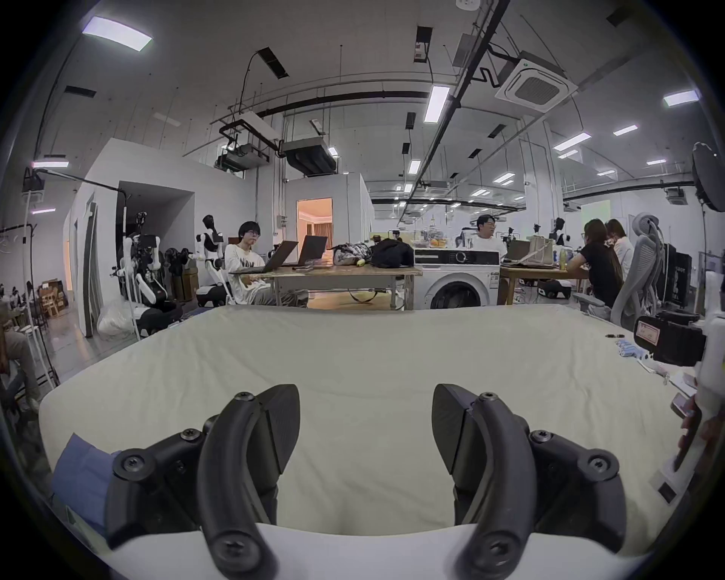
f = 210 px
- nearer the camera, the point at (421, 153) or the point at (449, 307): point at (449, 307)
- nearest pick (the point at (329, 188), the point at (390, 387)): point at (390, 387)
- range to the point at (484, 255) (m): 1.2
